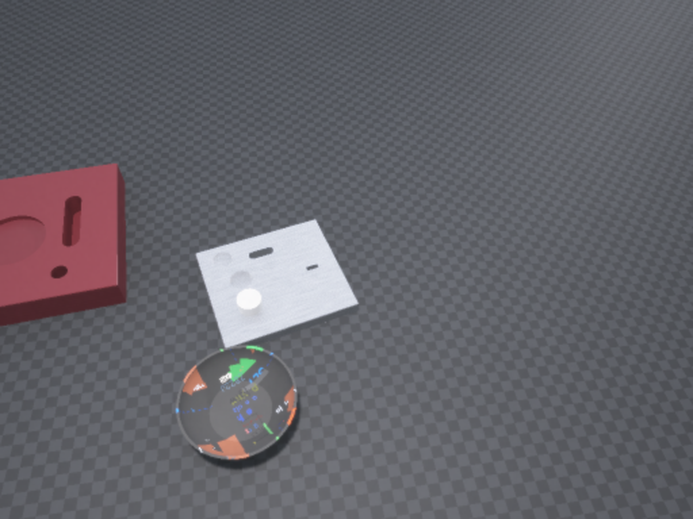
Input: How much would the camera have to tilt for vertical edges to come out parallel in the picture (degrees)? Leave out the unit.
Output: 52
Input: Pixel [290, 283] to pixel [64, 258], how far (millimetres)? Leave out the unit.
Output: 185
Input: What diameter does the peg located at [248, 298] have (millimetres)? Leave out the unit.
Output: 19
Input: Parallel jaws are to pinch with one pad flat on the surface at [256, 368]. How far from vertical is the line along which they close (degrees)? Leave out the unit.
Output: 46
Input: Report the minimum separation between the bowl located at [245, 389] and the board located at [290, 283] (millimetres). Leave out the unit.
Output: 14
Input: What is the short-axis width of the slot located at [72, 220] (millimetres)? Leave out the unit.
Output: 14
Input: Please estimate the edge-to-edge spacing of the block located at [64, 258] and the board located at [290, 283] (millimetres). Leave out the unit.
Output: 61
